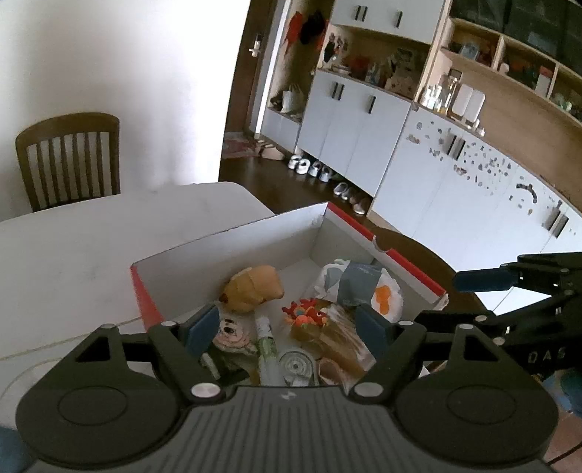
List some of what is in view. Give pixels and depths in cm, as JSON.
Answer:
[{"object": "tube", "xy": [266, 344], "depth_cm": 28.2}, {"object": "wooden chair", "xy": [70, 158], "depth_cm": 80.1}, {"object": "cartoon face toy", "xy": [231, 334], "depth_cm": 27.6}, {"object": "tan plush toy", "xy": [253, 288], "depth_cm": 31.2}, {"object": "white table", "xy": [68, 255], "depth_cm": 33.3}, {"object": "round tape dispenser", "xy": [296, 366], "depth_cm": 28.7}]

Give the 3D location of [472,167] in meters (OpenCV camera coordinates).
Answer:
(1.117, -0.434, 1.414)

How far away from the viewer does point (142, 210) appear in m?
0.46

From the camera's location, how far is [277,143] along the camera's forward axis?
9.230ft

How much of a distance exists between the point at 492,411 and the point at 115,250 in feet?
1.51

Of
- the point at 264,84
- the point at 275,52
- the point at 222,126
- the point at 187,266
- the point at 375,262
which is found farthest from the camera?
the point at 264,84

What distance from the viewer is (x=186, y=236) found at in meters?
0.44

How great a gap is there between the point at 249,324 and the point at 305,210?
16.5 centimetres

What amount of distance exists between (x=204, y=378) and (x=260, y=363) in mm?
221

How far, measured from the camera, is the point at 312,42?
2340 millimetres

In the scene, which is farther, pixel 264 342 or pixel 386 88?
pixel 386 88

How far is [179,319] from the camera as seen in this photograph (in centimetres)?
30.6

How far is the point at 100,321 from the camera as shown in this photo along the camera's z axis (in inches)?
10.91

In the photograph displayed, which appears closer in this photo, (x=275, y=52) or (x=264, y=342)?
(x=264, y=342)

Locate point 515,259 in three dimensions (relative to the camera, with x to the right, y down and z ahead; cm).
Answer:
(139.0, 13.6, 130.2)

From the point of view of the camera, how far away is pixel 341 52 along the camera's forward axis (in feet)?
6.98

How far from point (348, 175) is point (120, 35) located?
6.244 ft

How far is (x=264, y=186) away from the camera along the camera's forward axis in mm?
2231
